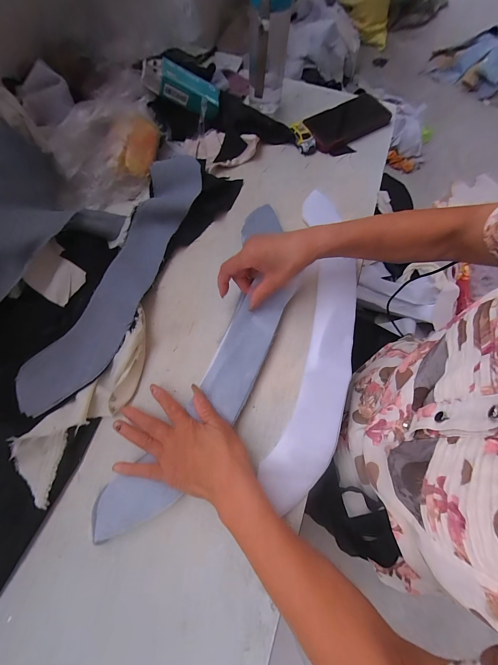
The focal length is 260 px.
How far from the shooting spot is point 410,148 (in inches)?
39.79

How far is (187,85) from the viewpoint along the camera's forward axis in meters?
0.45

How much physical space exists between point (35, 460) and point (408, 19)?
2.33 m

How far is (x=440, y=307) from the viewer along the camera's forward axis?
2.439 feet

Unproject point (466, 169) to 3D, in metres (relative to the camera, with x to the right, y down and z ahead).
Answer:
(0.876, -0.656, 1.053)

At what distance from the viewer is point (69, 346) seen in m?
0.33

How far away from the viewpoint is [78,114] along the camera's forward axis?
0.39 metres

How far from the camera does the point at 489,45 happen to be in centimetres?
108.7

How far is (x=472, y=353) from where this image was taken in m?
0.21

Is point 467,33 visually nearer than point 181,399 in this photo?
No

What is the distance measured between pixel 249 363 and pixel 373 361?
0.773ft

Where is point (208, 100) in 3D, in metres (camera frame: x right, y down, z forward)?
(-0.071, -0.409, 0.461)

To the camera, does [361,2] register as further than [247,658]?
Yes

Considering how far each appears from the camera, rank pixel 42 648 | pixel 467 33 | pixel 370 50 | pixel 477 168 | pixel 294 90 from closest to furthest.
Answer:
pixel 42 648, pixel 294 90, pixel 477 168, pixel 370 50, pixel 467 33

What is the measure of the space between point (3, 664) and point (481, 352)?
53.2 centimetres

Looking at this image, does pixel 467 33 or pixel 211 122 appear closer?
pixel 211 122

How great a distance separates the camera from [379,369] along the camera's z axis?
0.40m

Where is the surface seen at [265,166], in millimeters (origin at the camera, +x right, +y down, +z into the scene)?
(29, -292, 462)

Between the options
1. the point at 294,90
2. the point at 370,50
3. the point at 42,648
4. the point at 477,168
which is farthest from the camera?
the point at 370,50

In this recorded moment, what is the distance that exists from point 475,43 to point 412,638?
2074 millimetres

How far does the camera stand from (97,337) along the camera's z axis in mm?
338

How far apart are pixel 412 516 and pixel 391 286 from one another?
0.68 m

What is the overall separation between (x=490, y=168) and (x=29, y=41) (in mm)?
1470
